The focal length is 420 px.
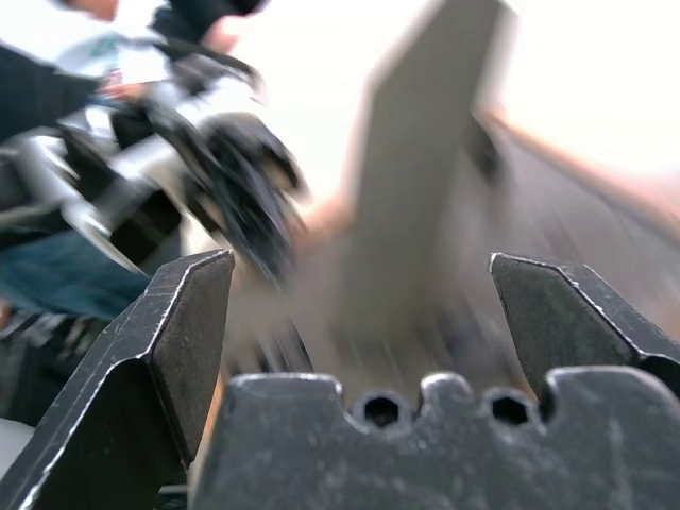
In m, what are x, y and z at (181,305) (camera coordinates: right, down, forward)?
(-0.025, 0.008, 0.069)

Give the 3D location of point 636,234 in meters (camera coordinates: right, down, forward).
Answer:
(0.108, -0.007, 0.148)

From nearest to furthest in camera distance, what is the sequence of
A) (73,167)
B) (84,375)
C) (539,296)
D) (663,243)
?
(84,375) → (539,296) → (663,243) → (73,167)

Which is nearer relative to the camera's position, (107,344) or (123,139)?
(107,344)

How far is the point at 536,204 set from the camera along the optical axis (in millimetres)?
176

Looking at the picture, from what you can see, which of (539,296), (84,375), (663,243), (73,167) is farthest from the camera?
(73,167)

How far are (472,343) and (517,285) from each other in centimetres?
7.4

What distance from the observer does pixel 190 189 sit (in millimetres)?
217

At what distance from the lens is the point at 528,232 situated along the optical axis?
0.562ft

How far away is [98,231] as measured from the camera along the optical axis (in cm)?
21.5

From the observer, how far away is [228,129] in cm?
20.4

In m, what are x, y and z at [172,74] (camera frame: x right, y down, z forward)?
(-0.090, -0.101, 0.232)

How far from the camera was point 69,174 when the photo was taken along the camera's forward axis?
0.210 metres

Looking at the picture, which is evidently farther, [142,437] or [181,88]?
[181,88]

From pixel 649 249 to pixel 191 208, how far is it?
0.664ft

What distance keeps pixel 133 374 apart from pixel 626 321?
0.073m

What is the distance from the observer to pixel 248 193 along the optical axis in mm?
185

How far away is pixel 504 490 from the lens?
0.132 ft

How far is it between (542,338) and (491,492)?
0.050 m

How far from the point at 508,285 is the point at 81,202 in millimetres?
208

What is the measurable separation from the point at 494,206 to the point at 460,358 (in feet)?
0.225

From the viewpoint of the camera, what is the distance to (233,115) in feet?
0.705
